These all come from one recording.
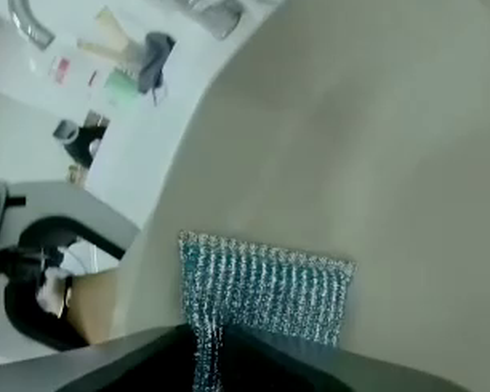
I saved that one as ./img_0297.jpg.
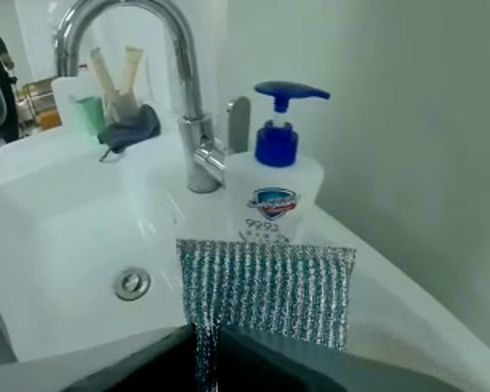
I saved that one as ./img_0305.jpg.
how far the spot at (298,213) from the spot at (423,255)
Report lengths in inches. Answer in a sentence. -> Measured in 3D, the distance from the spot at (298,213) to the spot at (423,255) is 9 inches.
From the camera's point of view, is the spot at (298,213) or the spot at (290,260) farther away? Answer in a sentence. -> For the spot at (290,260) versus the spot at (298,213), the deeper object is the spot at (298,213).
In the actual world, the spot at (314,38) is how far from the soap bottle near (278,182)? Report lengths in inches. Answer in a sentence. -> From the spot at (314,38) to the soap bottle near (278,182) it is 11 inches.
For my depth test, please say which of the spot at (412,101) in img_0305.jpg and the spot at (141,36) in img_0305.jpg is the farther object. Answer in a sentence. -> Comparing the spot at (412,101) in img_0305.jpg with the spot at (141,36) in img_0305.jpg, the object at greater depth is the spot at (141,36) in img_0305.jpg.
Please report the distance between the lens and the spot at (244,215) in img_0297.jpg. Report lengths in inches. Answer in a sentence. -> The camera is separated from the spot at (244,215) in img_0297.jpg by 5 inches.
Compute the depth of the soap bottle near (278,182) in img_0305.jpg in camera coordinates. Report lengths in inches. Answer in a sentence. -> From where the picture was taken, the soap bottle near (278,182) in img_0305.jpg is about 7 inches away.
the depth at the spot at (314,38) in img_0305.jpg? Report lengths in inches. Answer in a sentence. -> From the look of it, the spot at (314,38) in img_0305.jpg is 13 inches from the camera.
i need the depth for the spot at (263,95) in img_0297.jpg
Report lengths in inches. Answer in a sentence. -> The distance between the lens and the spot at (263,95) in img_0297.jpg is 4 inches.
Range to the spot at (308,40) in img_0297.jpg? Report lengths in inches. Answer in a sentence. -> The depth of the spot at (308,40) in img_0297.jpg is 4 inches.
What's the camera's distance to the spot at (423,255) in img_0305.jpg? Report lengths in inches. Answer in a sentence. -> From the lens, the spot at (423,255) in img_0305.jpg is about 11 inches away.
